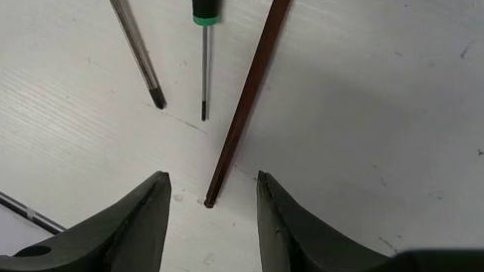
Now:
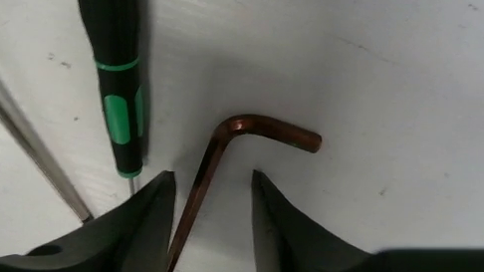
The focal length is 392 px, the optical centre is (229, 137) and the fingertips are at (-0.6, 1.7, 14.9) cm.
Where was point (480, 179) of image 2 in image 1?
out of view
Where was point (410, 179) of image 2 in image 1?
out of view
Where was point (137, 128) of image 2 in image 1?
out of view
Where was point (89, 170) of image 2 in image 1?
[163, 35]
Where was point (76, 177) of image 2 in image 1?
[151, 42]
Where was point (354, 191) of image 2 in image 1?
[429, 50]
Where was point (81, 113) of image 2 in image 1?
out of view
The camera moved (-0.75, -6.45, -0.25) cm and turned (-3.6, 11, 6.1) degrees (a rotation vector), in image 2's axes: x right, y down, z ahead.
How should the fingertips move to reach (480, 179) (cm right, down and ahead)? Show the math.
Match in image 1: out of view, so can't triangulate
Estimated depth ≈ 13.3 cm
Right of the camera ≈ 8.7 cm
Down from the camera ≈ 1.5 cm
From the fingertips = (right, down, depth) - fingertips = (8.7, 1.5, 13.3) - (-0.6, 1.7, 14.9) = (9.3, -0.2, -1.6) cm
Is that point where the fingertips would close? no
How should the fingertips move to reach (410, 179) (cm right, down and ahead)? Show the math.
Match in image 1: out of view, so can't triangulate
Estimated depth ≈ 13.7 cm
Right of the camera = (x - centre x) * depth / focal length = (410 - 229) * 13.7 / 392 = 6.3 cm
Down from the camera = (y - centre y) * depth / focal length = (179 - 137) * 13.7 / 392 = 1.5 cm
From the fingertips = (right, down, depth) - fingertips = (6.3, 1.5, 13.7) - (-0.6, 1.7, 14.9) = (6.9, -0.2, -1.2) cm
Is that point where the fingertips would close? no
